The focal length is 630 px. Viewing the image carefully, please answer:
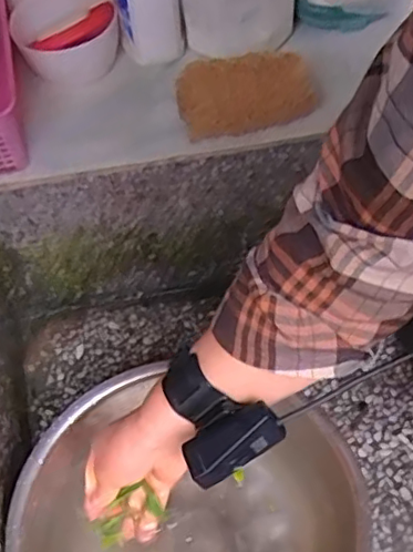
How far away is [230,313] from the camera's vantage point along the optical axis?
0.441 metres

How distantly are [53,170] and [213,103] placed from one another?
144 millimetres

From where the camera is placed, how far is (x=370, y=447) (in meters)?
0.613

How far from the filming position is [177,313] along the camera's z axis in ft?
2.377

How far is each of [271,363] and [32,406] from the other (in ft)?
1.128

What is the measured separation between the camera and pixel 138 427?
1.542 feet

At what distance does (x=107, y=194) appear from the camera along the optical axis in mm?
620

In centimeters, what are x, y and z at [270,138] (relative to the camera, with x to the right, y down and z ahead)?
(5.7, -11.7, 57.5)

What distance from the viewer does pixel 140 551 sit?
54.2 centimetres

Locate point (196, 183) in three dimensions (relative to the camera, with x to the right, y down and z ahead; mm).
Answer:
(-9, -85, 631)

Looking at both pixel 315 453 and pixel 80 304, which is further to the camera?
pixel 80 304

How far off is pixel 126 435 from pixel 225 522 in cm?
15.9

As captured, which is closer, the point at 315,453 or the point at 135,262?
the point at 315,453

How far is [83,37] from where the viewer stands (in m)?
0.583

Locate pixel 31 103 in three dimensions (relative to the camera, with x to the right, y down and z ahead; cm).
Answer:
(-15.6, -15.0, 60.3)

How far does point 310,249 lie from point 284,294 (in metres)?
0.032

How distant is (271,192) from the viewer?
65.8 centimetres

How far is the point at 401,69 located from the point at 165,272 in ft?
1.445

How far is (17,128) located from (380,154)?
0.306m

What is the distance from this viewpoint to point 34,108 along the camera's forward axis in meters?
0.603

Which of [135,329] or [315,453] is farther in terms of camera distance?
[135,329]
